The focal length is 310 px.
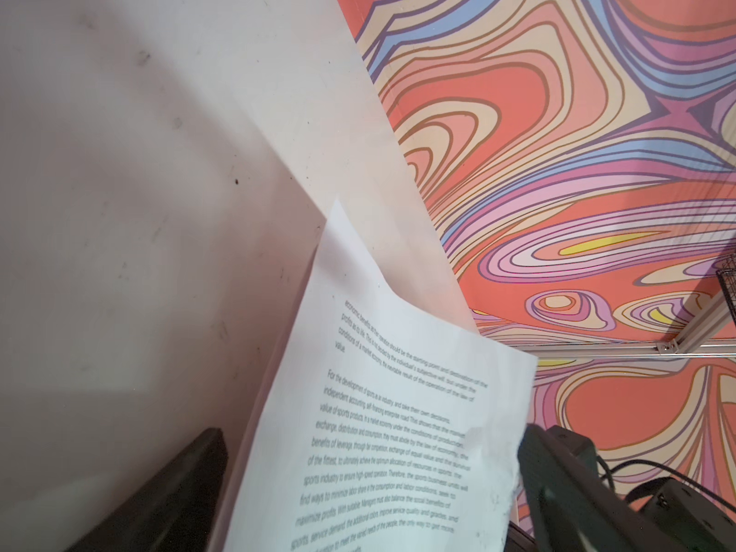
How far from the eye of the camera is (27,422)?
65 mm

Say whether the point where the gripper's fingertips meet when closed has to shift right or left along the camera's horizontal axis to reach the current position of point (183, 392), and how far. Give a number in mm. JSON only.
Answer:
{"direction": "left", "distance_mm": 55}

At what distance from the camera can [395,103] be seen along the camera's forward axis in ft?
1.098

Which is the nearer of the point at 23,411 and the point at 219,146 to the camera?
the point at 23,411

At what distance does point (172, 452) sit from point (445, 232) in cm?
47.6

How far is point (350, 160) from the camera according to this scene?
219mm

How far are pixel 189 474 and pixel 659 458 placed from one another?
1.000 meters

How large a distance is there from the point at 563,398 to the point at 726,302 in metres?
0.395

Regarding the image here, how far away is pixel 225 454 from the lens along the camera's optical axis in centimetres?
9.7

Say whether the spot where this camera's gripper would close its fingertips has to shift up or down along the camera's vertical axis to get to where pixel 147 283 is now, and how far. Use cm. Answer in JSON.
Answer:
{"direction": "up", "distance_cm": 4.8}

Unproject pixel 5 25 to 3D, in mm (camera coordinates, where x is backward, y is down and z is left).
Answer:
(-68, -52, 81)

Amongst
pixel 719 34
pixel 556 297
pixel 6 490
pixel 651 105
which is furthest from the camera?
pixel 556 297

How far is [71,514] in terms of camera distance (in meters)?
0.069

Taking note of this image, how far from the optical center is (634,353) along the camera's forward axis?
0.796 meters

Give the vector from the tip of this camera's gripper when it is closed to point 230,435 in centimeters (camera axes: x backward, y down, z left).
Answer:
(-1.3, 0.2, 4.7)

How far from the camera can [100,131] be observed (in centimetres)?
8.2

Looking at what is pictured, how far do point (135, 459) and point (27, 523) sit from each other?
2.0 centimetres

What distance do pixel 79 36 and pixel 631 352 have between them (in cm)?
107.3

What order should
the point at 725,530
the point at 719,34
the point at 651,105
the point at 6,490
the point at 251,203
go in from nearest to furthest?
the point at 6,490 → the point at 251,203 → the point at 725,530 → the point at 719,34 → the point at 651,105

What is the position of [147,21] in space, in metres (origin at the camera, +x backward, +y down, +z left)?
(-0.097, -0.075, 0.070)

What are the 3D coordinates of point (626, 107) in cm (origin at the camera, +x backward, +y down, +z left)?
(-32.5, -16.7, -27.4)

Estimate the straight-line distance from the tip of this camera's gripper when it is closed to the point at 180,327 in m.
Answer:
0.067

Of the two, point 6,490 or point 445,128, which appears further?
point 445,128

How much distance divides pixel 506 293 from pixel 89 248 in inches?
27.53

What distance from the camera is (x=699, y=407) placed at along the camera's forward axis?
2.330 feet

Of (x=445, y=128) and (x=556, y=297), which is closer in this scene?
(x=445, y=128)

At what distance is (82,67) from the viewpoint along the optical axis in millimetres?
80
